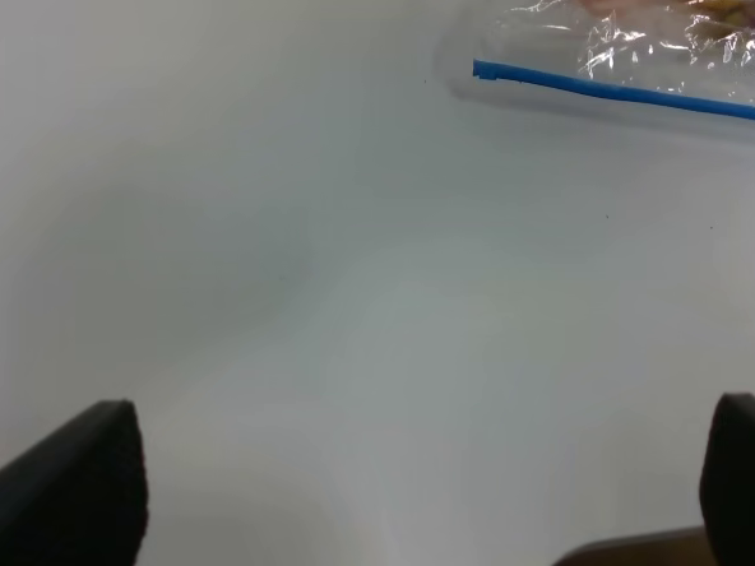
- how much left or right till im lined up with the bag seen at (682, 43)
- Something like 0.17 meters right.
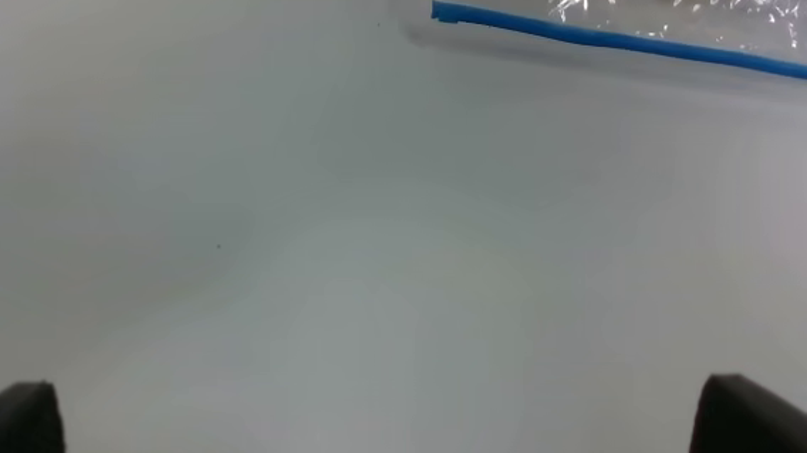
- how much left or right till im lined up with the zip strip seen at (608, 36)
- Something like 0.13 meters right.
